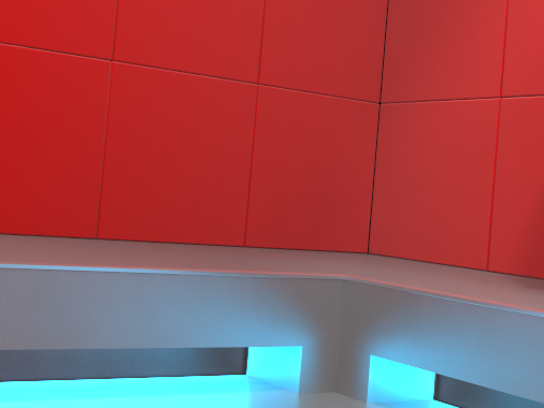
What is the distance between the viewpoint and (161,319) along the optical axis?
1831mm

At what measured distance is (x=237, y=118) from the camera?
2.87 m

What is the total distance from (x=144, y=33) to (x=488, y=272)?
3.89ft

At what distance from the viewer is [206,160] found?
111 inches

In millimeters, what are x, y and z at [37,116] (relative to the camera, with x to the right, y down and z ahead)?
(-626, -233, 2492)

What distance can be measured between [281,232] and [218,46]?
612mm

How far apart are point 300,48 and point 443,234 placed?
0.72 meters

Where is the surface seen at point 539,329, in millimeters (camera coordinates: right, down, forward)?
(452, 212, 1693)

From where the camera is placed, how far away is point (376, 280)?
2027mm

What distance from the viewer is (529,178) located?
2.71m

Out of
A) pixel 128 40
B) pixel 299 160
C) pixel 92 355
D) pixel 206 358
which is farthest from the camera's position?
pixel 299 160

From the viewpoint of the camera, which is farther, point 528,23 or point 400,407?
point 528,23

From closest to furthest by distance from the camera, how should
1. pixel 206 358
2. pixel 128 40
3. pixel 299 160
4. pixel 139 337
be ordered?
pixel 139 337, pixel 206 358, pixel 128 40, pixel 299 160

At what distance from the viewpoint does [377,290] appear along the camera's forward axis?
201cm

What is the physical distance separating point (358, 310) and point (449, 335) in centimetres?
26

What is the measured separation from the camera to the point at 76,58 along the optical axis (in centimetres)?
255

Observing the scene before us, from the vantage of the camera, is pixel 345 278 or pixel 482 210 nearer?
pixel 345 278

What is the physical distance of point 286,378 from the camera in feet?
6.81

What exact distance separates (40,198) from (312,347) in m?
0.90

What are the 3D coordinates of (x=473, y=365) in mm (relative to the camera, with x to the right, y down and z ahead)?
(364, 294, 1801)

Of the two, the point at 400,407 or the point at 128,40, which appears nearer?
the point at 400,407

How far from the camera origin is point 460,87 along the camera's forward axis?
293 cm

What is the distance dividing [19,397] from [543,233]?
154cm
